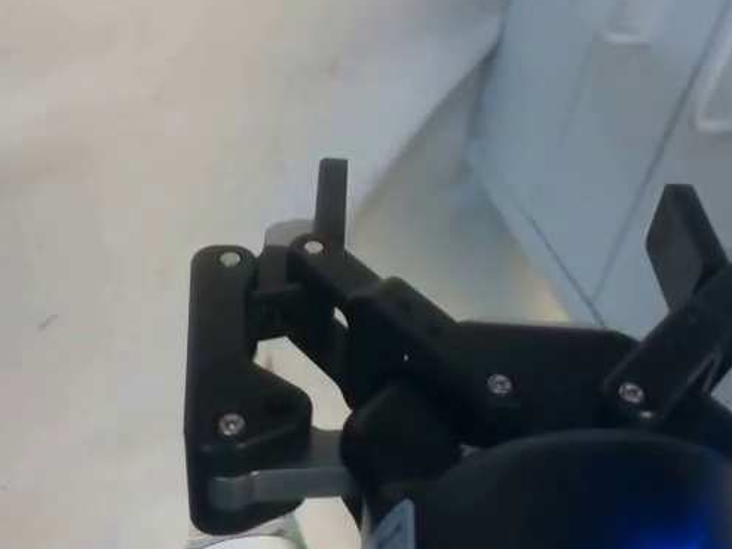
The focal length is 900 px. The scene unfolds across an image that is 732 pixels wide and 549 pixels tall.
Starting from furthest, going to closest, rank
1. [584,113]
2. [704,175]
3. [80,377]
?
[80,377] > [584,113] > [704,175]

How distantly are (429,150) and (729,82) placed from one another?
0.255 m

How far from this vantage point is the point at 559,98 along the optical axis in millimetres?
483

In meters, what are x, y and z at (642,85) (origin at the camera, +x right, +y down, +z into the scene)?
(0.125, -0.085, 0.412)

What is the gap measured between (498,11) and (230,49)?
0.515 ft

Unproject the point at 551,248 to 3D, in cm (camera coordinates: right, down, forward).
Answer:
(10.2, -1.4, 49.7)

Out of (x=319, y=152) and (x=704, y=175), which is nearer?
(x=704, y=175)

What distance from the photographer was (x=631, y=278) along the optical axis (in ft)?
1.407

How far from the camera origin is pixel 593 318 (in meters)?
0.459

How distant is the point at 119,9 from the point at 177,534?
0.434 metres

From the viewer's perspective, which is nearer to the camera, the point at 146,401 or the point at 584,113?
the point at 584,113

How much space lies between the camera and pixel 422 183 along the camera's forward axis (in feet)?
1.967

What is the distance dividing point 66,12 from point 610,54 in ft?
0.888

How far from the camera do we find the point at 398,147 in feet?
1.794

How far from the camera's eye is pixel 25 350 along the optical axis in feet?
1.946

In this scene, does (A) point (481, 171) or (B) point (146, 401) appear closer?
(A) point (481, 171)

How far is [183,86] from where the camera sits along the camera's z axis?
51.1cm

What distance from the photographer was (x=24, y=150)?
50.7cm

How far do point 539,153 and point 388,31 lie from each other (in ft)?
0.364

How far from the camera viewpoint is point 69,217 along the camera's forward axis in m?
0.541

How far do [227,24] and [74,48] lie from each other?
0.080 metres

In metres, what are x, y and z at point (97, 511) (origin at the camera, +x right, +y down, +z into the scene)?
(-0.211, 0.187, 0.710)

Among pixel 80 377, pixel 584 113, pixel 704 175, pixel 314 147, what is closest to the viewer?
pixel 704 175
